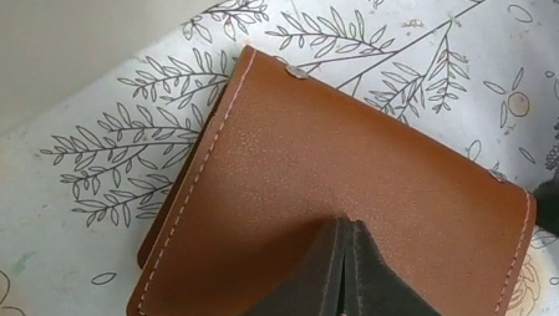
**I need to know if the spot at (11, 67) is closer than 5 cm to the camera.
A: Yes
B: No**
B

**How far back from the lens is the spot at (179, 105)?
A: 74.4 cm
B: 34.4 cm
C: 7.3 cm
D: 15.9 cm**
D

**Is it the case that the spot at (84, 275) is closer to the camera than the spot at (545, 141)?
A: Yes
B: No**
A

**How far off is the spot at (11, 67) from the spot at (453, 154)?
A: 11.5 cm
B: 5.6 cm**
A

**How far away from the viewer does the spot at (300, 204) sit?
A: 14.7 cm
B: 30.5 cm
C: 3.4 cm
D: 7.1 cm**
A

**From the camera, how far is the spot at (453, 154)?
A: 1.5 cm
B: 3.3 cm
C: 7.2 cm
D: 15.7 cm**
D

**In this picture, how far from the camera is the spot at (232, 47)?
A: 7.9 cm
B: 3.8 cm
C: 16.3 cm**
C

